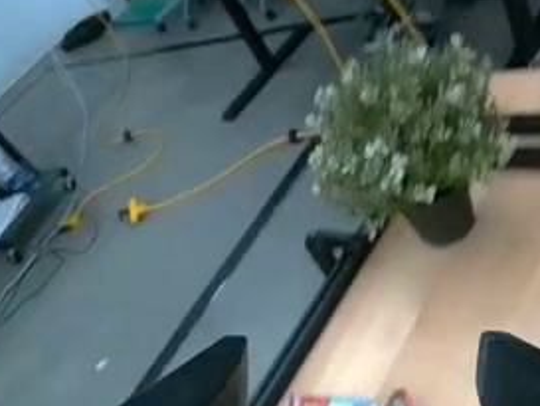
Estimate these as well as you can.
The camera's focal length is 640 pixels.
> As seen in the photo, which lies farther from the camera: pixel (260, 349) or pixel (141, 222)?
pixel (141, 222)
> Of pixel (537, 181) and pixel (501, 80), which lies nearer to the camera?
pixel (537, 181)
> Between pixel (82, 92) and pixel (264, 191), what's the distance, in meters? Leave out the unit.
2.64
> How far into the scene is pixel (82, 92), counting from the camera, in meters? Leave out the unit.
4.80
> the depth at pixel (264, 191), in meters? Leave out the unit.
2.65
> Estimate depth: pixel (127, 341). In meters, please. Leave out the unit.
2.34
